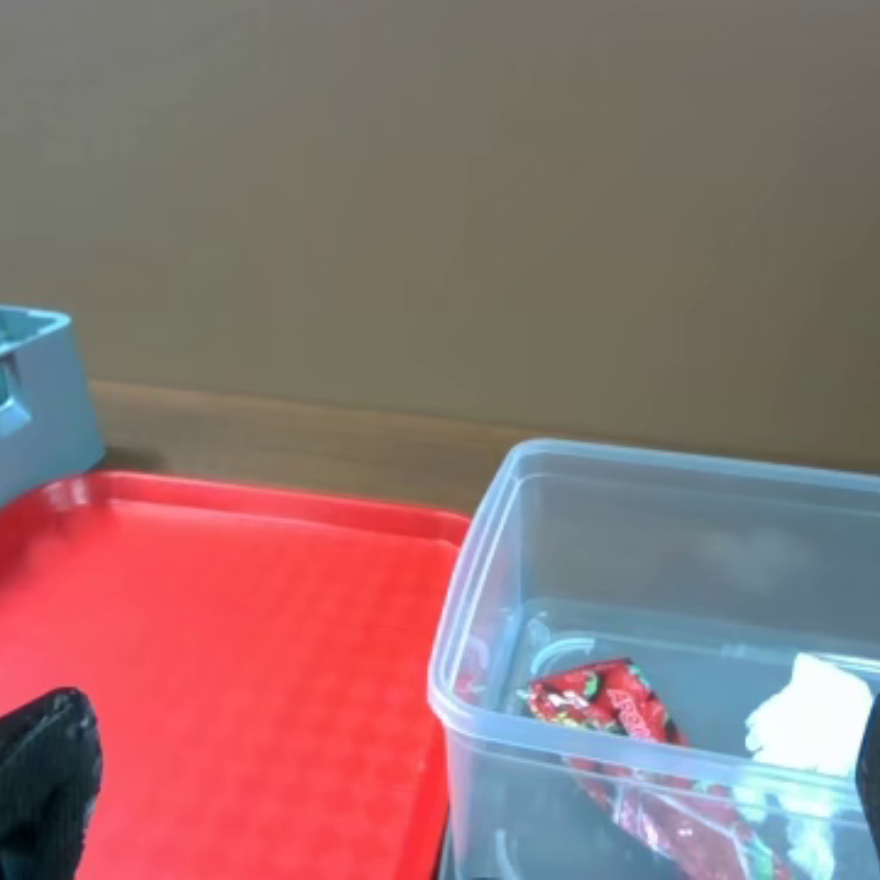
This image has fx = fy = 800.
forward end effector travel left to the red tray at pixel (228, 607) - 264mm
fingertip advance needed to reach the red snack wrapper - 193mm
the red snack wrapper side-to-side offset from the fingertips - right by 50mm
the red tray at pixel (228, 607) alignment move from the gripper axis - left by 132mm, down by 179mm
